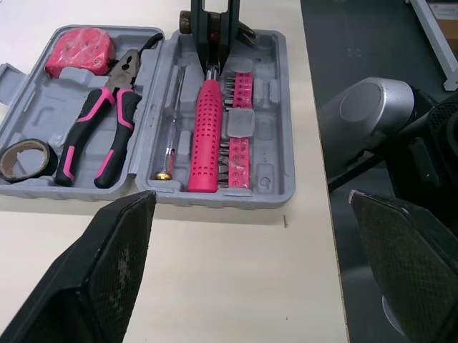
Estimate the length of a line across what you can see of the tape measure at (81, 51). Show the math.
Real size ≈ 6.0 cm
Edge pixels: (50, 53), (113, 50)
Size in the image = √((113 - 50)² + (53 - 50)²) = 63 px
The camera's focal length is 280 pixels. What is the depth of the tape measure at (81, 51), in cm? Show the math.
Distance from the camera = focal length × real size / size in the image = 280 × 6.0 / 63 = 26.7 cm
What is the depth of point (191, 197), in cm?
20.1
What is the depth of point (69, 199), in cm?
22.4
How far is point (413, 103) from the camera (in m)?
0.328
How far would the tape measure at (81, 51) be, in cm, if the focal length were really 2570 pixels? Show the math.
Distance from the camera = focal length × real size / size in the image = 2570 × 6.0 / 63 = 244.8 cm
